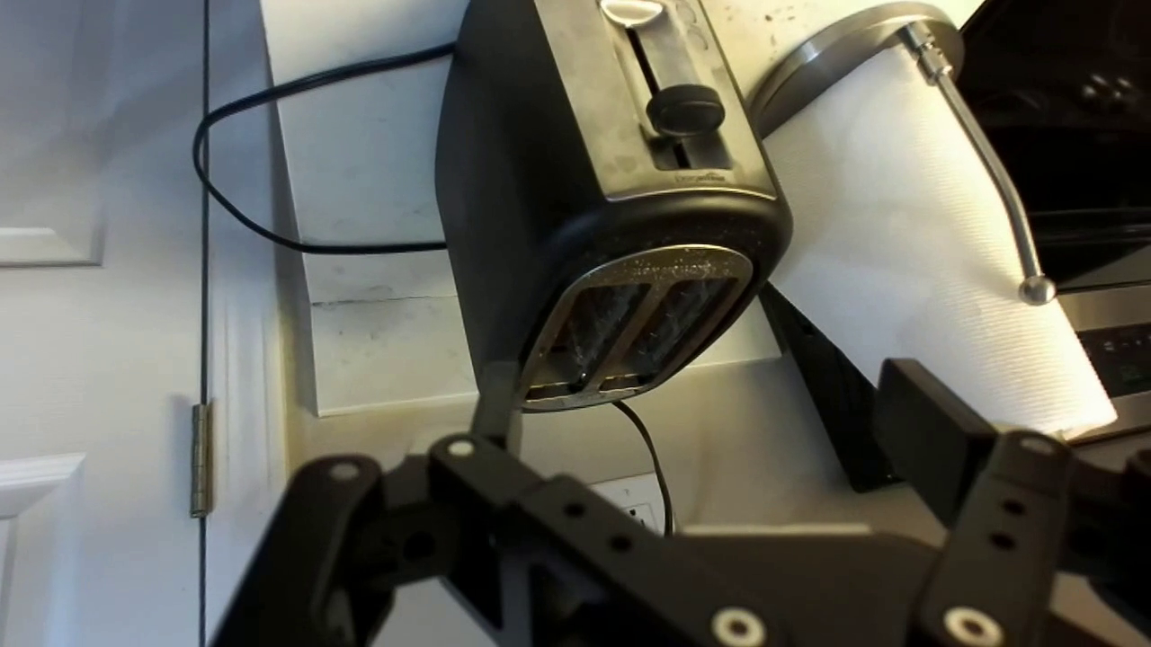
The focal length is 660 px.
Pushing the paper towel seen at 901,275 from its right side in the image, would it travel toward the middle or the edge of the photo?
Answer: the middle
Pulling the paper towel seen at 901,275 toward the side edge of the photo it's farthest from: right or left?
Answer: left
